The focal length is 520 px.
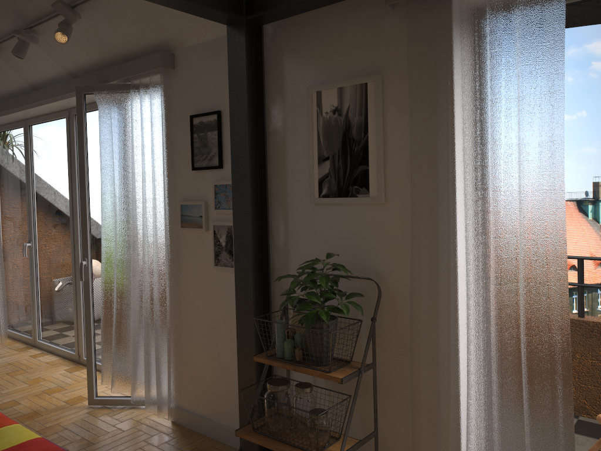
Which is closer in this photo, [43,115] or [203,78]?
[203,78]

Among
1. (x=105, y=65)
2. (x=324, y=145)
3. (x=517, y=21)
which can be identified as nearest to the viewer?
(x=517, y=21)

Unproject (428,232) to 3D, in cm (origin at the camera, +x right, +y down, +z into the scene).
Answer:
(54, 12, 219)

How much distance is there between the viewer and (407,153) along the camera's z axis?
2.26 m

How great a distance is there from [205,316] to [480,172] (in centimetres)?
189

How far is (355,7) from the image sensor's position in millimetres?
2403

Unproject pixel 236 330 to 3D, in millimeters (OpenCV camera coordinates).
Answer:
(-336, 668, 2740)

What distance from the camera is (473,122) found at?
2.02m

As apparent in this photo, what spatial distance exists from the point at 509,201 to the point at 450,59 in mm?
618

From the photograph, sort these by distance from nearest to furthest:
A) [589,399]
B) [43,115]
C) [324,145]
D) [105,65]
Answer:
1. [589,399]
2. [324,145]
3. [105,65]
4. [43,115]

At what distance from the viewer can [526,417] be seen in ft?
6.23

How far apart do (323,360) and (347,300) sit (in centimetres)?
36

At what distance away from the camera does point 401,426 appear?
7.66ft

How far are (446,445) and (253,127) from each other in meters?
1.73

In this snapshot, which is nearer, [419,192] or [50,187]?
[419,192]

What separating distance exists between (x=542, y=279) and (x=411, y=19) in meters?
1.16

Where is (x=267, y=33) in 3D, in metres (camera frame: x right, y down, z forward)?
(-0.18, -0.90, 2.75)

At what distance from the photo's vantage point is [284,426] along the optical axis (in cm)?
225

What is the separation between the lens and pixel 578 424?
2.09 metres

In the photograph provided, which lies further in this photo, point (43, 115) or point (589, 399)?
point (43, 115)

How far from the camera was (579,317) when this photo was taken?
207cm

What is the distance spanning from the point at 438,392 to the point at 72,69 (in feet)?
11.1

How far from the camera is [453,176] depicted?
2109 mm
